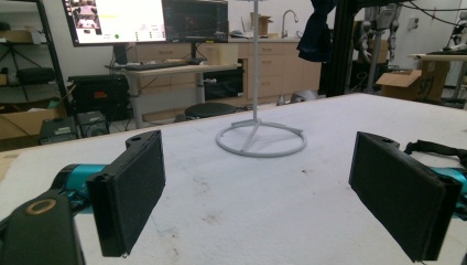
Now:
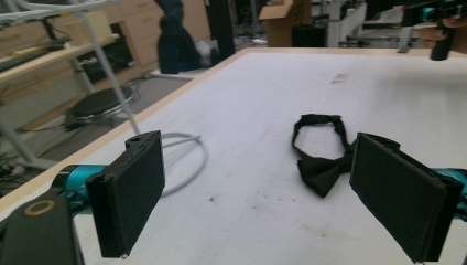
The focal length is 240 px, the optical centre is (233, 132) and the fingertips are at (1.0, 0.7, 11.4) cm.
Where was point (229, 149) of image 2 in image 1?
[329, 146]
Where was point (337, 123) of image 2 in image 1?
[466, 156]
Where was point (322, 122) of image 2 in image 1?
[443, 153]
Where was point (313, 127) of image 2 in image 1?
[430, 155]
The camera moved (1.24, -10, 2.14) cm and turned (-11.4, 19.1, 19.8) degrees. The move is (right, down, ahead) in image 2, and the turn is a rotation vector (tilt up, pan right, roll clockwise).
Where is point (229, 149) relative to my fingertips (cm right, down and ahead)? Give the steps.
Match in image 1: (329, 146)
Lens distortion: small
With the camera's turn undone = (329, 146) rotated by (11.4, -19.1, -19.8) degrees = (238, 81)
Shift in y = 81 - 149 = -68 px
Pixels from centre = 81 - 132 = -51 px
Depth = (focal length * move down - pixels from centre * move ahead) / shift = (240 * (-10) - (-51) * 2.14) / (-68) = (-2400 - (-109.14)) / (-68) = -2290.86 / (-68) = 33.7 cm
Right of the camera = (x - centre x) * depth / focal length = (229 - 233) * 33.7 / 240 = -0.6 cm
Down from the camera = (y - centre y) * depth / focal length = (149 - 132) * 33.7 / 240 = 2.4 cm
From the fingertips = (right, down, depth) - fingertips = (-0.6, 2.4, 33.7) - (1.0, 0.7, 11.4) = (-1.6, 1.7, 22.3) cm
Between the fingers? no
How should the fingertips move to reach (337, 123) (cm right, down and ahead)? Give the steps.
Match in image 1: (466, 156)
Lens distortion: small
With the camera's turn undone = (466, 156) rotated by (11.4, -19.1, -19.8) degrees = (338, 55)
Shift in y = 55 - 123 = -68 px
Pixels from centre = 55 - 132 = -77 px
Depth = (focal length * move down - pixels from centre * move ahead) / shift = (240 * (-10) - (-77) * 2.14) / (-68) = (-2400 - (-164.78)) / (-68) = -2235.22 / (-68) = 32.9 cm
Right of the camera = (x - centre x) * depth / focal length = (337 - 233) * 32.9 / 240 = 14.3 cm
Down from the camera = (y - centre y) * depth / focal length = (123 - 132) * 32.9 / 240 = -1.2 cm
From the fingertips = (right, down, depth) - fingertips = (14.3, -1.2, 32.9) - (1.0, 0.7, 11.4) = (13.3, -1.9, 21.5) cm
Between the fingers? no
